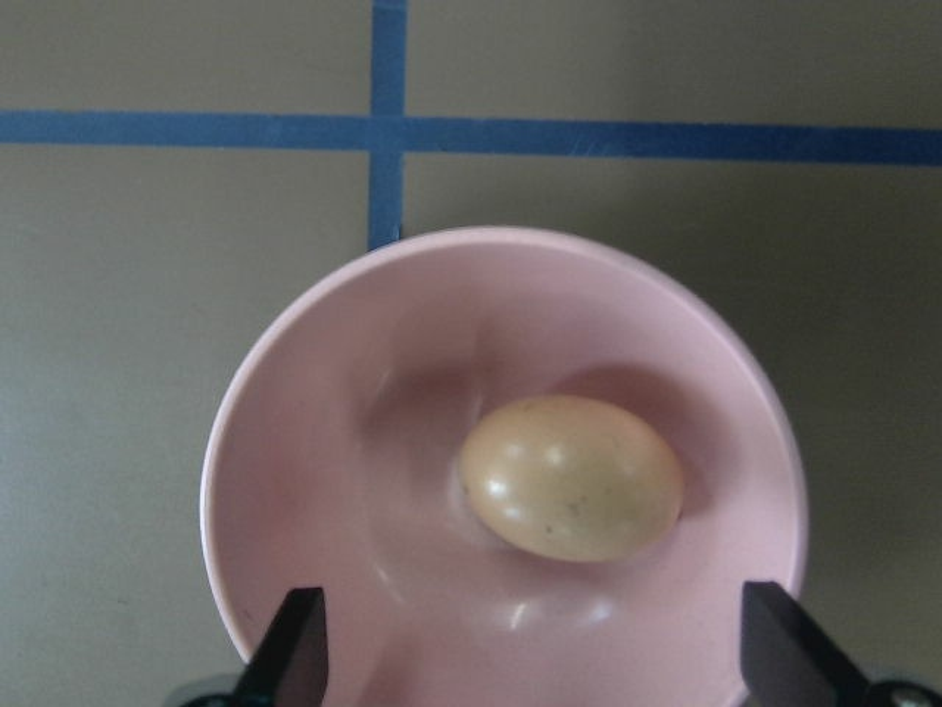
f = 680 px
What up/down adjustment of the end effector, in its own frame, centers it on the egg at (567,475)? up by 2.7 cm
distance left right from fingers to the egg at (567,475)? right by 1.0 cm
